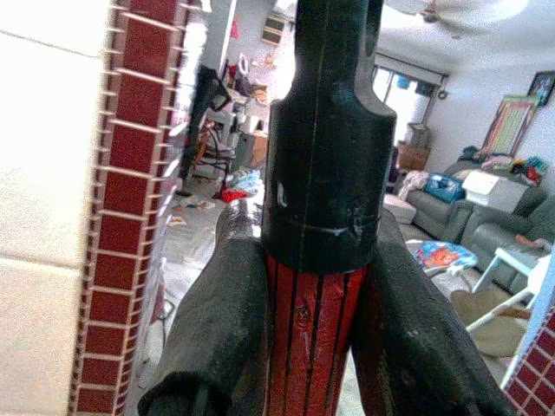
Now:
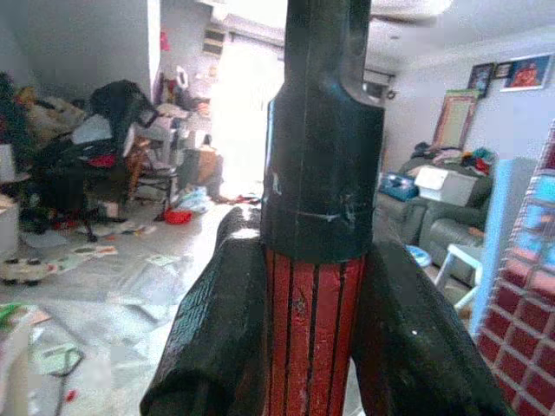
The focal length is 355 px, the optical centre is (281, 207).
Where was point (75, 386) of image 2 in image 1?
hidden
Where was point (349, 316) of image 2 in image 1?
on the gripper
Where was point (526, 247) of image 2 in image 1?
out of view
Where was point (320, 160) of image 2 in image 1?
moved
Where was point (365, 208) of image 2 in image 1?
on the gripper
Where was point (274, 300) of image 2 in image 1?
on the gripper
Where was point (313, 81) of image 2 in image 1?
moved
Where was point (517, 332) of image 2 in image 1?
out of view
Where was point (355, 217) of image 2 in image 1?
on the gripper
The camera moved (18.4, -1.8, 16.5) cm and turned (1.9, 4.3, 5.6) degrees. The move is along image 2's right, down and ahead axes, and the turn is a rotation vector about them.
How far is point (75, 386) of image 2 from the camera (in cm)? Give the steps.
Same point in image 1: hidden, so can't triangulate
Depth ≈ 104.2 cm
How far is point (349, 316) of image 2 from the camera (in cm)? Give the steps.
Same point in image 1: it moves with the camera, so can't triangulate
Depth ≈ 7.2 cm
